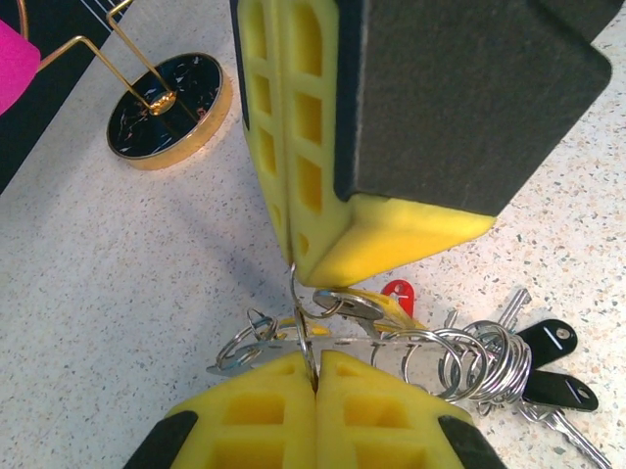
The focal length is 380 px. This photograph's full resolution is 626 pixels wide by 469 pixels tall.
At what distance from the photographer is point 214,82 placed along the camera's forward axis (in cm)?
40.9

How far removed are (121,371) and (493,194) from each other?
335mm

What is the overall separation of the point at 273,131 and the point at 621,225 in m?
0.26

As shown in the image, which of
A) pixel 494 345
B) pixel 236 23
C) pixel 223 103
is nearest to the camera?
pixel 236 23

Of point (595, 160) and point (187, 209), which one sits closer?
point (595, 160)

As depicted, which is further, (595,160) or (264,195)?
(595,160)

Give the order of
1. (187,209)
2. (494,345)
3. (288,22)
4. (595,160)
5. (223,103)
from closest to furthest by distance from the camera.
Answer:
(288,22) < (494,345) < (595,160) < (187,209) < (223,103)

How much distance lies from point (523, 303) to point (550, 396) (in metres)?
0.06

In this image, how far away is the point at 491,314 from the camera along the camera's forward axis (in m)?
0.24

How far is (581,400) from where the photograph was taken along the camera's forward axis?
19.7cm

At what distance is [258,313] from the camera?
293 millimetres

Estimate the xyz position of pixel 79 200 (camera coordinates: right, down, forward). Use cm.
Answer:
(-26.9, -3.9, 43.5)

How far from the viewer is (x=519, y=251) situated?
0.25 m

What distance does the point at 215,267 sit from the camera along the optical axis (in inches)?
12.93

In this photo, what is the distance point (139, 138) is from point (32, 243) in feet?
0.58

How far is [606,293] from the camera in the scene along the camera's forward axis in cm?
22.2

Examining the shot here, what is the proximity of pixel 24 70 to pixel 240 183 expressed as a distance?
18.2 cm

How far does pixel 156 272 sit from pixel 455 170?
1.104 feet

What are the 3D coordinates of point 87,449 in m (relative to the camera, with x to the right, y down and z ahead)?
(-0.176, 0.168, 0.295)

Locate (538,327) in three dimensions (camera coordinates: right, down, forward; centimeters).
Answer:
(13.3, 5.5, 22.3)

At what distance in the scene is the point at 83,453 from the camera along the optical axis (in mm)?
294

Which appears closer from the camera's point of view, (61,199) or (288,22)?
(288,22)

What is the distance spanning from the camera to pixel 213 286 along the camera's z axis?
0.32m
